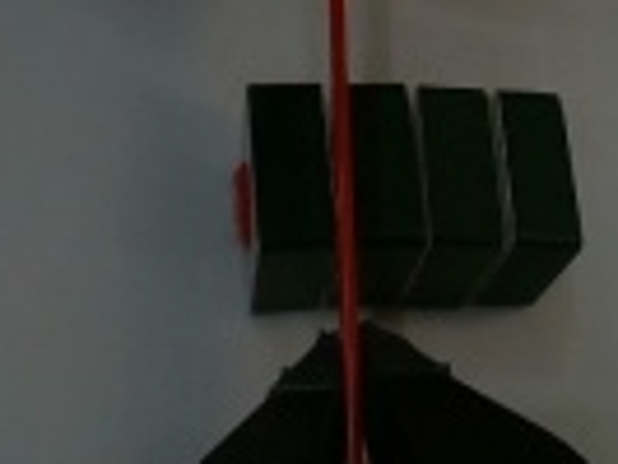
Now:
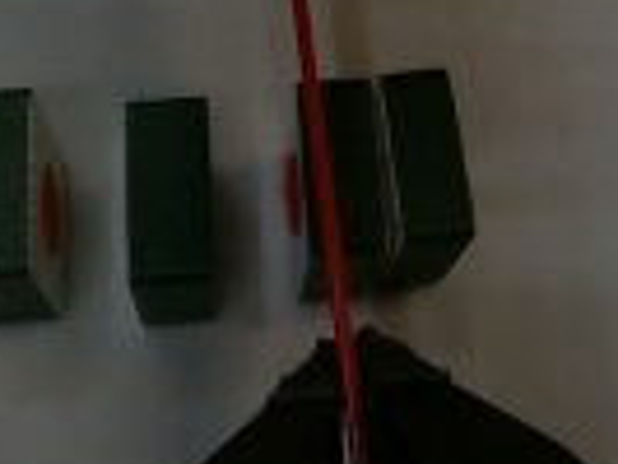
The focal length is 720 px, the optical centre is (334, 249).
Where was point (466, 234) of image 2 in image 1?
[573, 245]
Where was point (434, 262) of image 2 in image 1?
[535, 276]
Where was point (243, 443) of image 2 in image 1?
on the gripper
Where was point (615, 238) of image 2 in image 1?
out of view
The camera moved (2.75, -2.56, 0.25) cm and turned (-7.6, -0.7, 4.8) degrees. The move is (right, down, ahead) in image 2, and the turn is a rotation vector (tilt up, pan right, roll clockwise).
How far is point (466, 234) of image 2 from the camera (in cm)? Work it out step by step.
In image 1: (573, 245)
Lens distortion: small
Without the rotation = (573, 245) rotated by (7.6, 0.7, -4.8) degrees = (580, 128)
Parallax in x = 580 - 466 = 114 px
Pixels from centre = 580 - 334 = 246 px
Depth = (focal length * move right - pixels from centre * move ahead) / parallax = (720 * 2.75 - 246 * 0.25) / 114 = (1980 - 61.5) / 114 = 1918.5 / 114 = 16.8 cm
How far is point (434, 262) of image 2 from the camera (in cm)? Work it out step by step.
In image 1: (535, 276)
Lens distortion: small, but non-square pixels can throw off triangulation
Estimated depth ~ 17.6 cm
